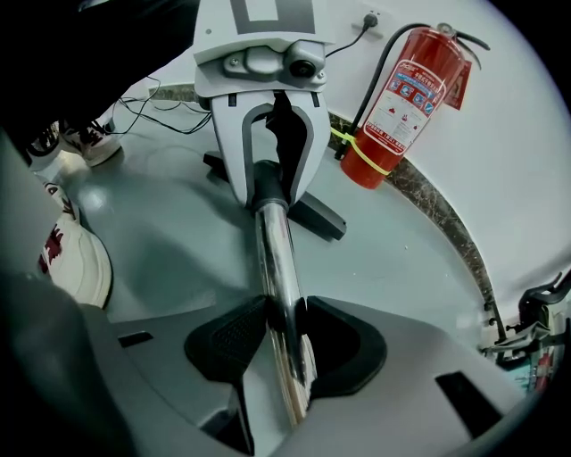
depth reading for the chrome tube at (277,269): 0.103 m.
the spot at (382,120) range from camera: 0.199 m.
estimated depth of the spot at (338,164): 0.352 m.
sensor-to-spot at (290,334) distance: 0.087 m.
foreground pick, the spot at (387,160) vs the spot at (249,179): The spot at (249,179).
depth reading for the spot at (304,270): 0.181 m.
